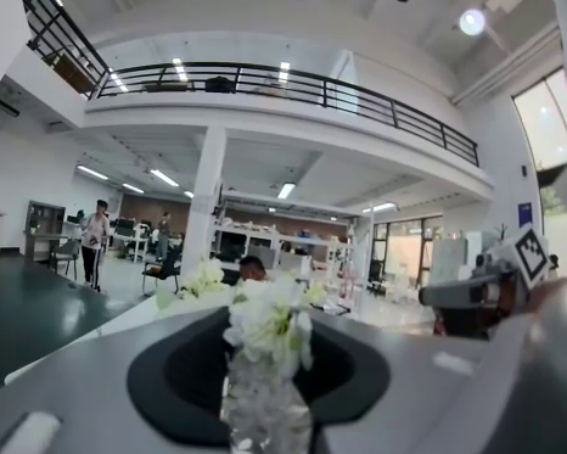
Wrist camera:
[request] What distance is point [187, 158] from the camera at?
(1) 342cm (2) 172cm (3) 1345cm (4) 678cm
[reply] (1)
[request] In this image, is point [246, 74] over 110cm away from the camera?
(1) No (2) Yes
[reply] (2)
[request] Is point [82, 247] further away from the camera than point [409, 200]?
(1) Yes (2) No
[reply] (2)
